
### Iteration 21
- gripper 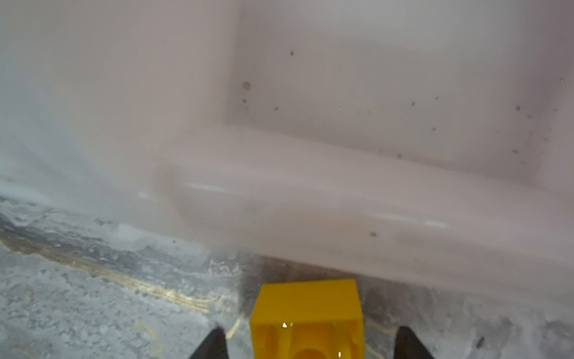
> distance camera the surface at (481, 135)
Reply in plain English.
That's 0.088 m.

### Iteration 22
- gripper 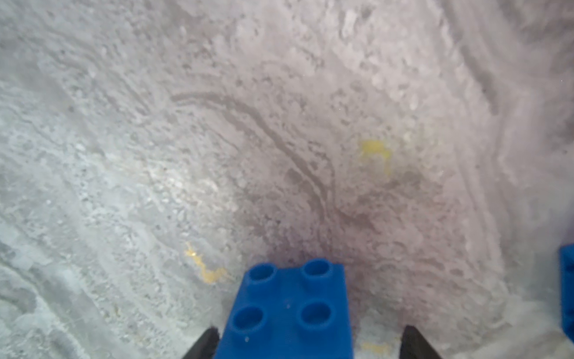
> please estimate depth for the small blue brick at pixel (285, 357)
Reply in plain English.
I'd estimate 0.065 m.
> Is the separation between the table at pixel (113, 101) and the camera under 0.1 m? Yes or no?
yes
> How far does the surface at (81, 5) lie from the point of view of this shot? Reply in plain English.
About 0.076 m from the camera.
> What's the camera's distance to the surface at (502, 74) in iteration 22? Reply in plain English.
0.069 m or so.

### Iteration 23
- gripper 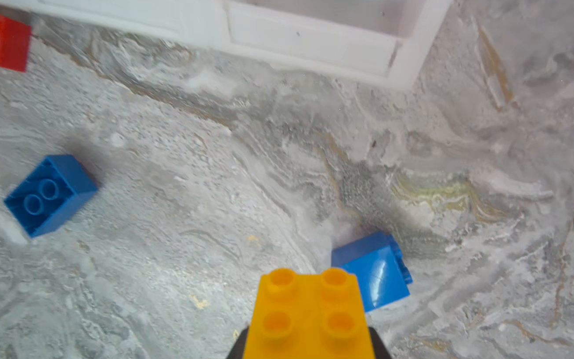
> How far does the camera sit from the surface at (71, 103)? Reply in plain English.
Looks like 0.230 m.
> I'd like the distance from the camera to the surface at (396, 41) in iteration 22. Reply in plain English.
The depth is 0.070 m.
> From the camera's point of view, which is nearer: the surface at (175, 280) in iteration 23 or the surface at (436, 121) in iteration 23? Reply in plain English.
That's the surface at (436, 121) in iteration 23.

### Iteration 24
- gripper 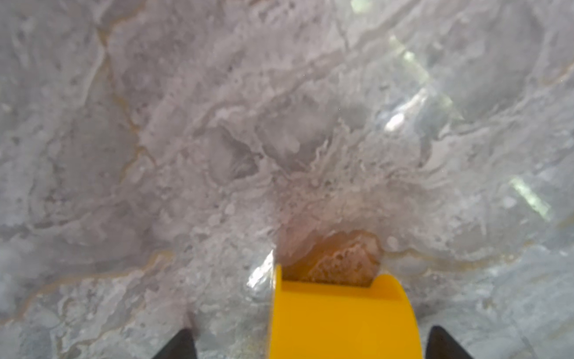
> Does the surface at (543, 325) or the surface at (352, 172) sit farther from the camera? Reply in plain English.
Probably the surface at (543, 325).
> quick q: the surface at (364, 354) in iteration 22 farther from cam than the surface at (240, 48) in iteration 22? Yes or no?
yes
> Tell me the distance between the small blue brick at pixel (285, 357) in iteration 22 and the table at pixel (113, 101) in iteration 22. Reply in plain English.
0.074 m

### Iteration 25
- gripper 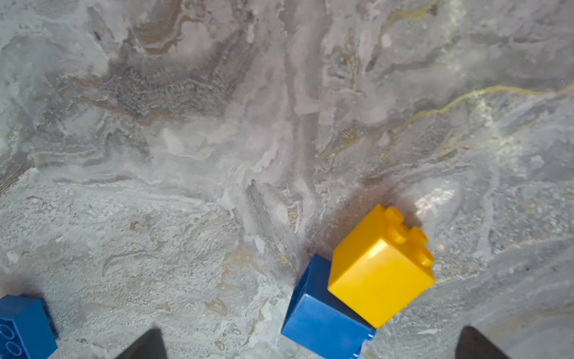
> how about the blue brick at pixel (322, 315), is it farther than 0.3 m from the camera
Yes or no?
no

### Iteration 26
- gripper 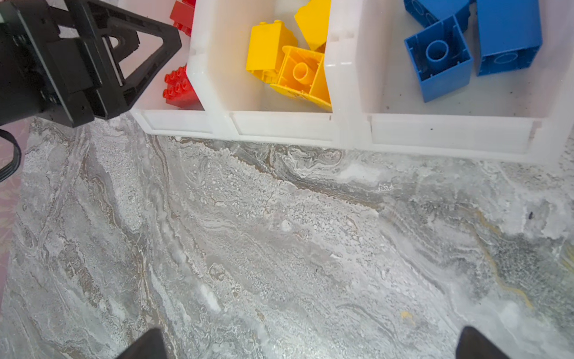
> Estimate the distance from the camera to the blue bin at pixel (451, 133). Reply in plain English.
That's 0.174 m.
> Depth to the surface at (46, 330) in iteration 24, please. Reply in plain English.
Depth: 0.102 m.
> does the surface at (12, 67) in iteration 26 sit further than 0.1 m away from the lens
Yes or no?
yes
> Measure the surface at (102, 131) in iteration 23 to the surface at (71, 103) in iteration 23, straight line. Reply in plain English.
Straight line: 0.030 m.
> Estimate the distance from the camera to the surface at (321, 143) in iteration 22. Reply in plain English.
Its depth is about 0.080 m.
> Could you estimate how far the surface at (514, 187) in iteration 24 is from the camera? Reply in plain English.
Close to 0.074 m.
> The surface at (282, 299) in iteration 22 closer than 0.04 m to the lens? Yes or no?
no
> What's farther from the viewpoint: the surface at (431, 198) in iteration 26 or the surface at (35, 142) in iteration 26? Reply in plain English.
The surface at (35, 142) in iteration 26, it's more distant.
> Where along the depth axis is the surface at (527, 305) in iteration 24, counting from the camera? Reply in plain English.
Its depth is about 0.094 m.
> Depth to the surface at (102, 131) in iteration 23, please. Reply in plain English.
It's 0.228 m away.
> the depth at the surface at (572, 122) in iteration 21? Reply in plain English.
Looks like 0.085 m.
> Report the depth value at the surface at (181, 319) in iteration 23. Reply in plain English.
Close to 0.233 m.
